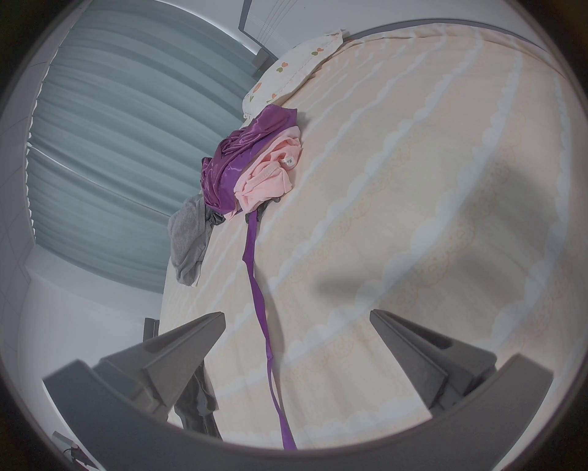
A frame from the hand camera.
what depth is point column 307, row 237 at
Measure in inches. 6.5 inches
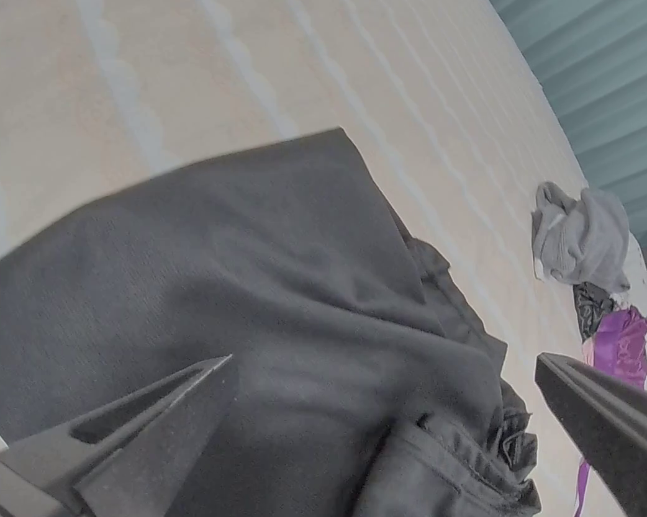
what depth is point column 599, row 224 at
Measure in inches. 13.5 inches
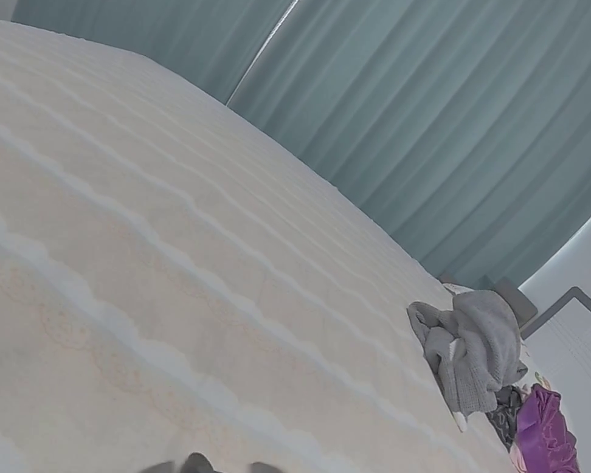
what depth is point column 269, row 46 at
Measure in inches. 52.4 inches
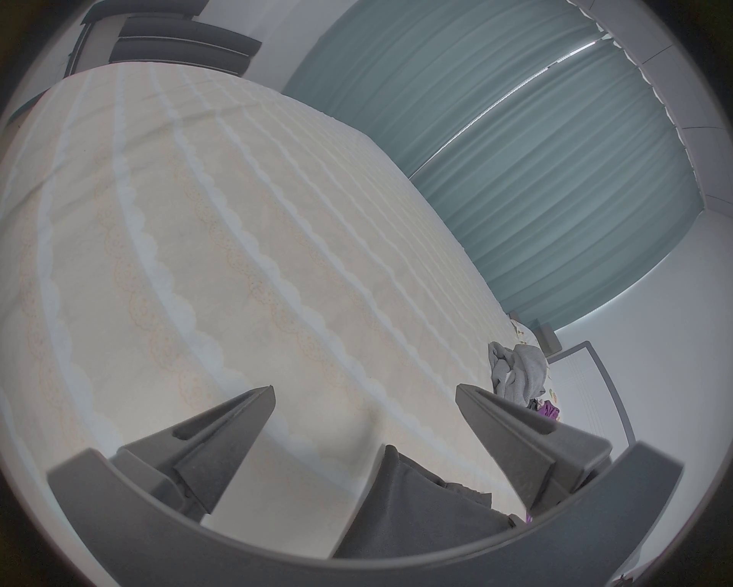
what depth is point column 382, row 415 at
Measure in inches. 6.1 inches
